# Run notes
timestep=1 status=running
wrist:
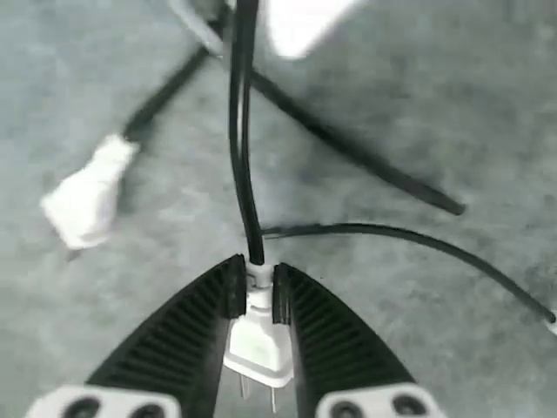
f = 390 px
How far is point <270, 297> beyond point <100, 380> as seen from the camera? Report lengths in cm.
~4 centimetres
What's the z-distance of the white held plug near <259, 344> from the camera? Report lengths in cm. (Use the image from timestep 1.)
~13 centimetres
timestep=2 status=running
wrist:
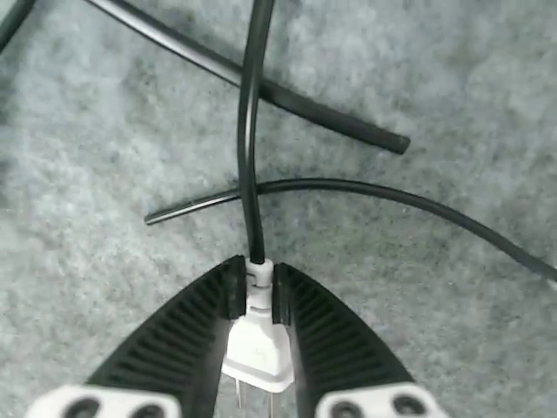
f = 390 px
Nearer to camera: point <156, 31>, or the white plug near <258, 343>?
Point <156, 31>
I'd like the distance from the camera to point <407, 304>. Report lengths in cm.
~13 centimetres
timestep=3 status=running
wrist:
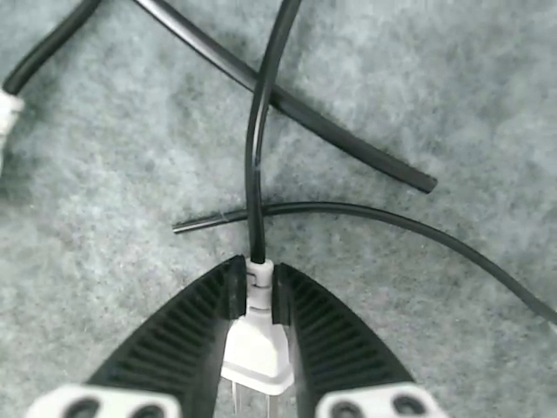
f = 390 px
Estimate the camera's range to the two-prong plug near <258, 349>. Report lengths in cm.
~13 centimetres
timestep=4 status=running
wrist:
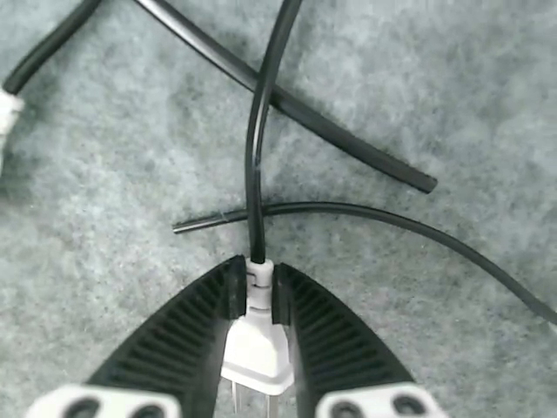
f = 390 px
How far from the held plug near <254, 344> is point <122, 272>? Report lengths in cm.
~5 centimetres
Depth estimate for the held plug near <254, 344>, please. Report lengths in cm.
~13 centimetres
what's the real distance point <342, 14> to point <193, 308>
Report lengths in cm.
~9 centimetres
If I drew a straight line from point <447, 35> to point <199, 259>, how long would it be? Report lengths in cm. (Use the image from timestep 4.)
~10 centimetres
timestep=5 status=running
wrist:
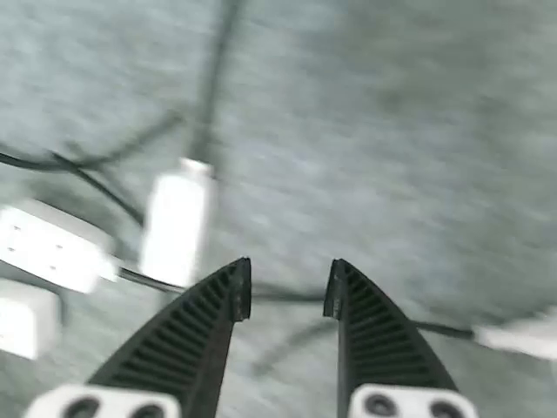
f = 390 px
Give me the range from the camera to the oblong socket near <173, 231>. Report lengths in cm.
~19 centimetres
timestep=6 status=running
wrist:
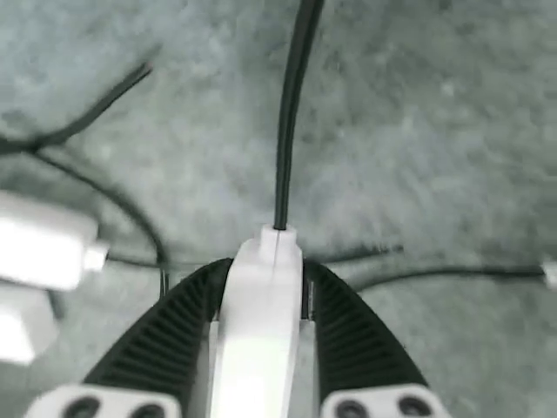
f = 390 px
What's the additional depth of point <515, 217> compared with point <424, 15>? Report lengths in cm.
~3 centimetres
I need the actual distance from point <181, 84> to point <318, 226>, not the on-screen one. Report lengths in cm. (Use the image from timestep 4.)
~6 centimetres
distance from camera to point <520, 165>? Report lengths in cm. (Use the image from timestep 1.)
~13 centimetres
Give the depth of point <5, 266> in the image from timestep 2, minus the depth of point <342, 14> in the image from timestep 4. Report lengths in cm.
2 centimetres
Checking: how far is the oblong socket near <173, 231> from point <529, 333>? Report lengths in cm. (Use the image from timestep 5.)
~18 centimetres
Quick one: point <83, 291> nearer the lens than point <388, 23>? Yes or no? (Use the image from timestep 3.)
No
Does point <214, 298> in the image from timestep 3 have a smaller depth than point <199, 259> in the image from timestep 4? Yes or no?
Yes
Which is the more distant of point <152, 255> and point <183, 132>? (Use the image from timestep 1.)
Point <152, 255>
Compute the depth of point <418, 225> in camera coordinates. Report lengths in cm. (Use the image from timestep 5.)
~20 centimetres
